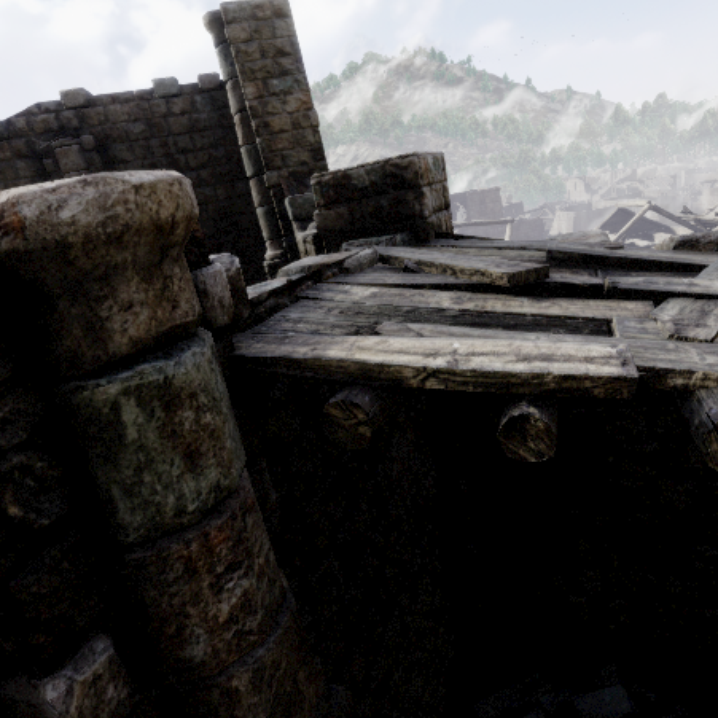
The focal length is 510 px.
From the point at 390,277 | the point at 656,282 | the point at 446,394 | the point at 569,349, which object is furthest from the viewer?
the point at 446,394

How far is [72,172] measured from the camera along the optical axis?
45.9 ft

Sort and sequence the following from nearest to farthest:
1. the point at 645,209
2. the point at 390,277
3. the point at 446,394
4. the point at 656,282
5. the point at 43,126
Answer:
the point at 656,282 < the point at 390,277 < the point at 446,394 < the point at 43,126 < the point at 645,209

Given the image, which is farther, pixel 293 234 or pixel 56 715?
pixel 293 234

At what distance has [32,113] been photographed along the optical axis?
14.0m

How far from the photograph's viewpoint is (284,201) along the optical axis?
36.3ft

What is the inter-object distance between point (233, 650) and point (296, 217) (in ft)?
30.8

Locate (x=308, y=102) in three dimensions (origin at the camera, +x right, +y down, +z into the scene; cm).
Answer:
(-101, -524, 1071)

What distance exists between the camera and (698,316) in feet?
9.01

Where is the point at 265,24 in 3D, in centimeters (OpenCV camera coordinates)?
(-179, -647, 1023)

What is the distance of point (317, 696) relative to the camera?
2364 millimetres

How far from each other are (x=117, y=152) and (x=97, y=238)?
15261 millimetres

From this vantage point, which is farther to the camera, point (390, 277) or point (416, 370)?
point (390, 277)

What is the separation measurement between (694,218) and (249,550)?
4190cm

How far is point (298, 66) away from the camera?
10.5 m

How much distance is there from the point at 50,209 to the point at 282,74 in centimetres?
1046

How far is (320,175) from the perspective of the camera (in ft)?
19.4

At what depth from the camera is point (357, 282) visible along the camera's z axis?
3.84 metres

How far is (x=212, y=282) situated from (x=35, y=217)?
0.91m

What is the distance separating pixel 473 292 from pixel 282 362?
171 centimetres

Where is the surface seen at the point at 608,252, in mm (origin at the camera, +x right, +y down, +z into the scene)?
(2211, -940, 4378)

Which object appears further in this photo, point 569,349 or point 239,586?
point 569,349

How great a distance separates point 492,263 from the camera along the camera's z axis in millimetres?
3715
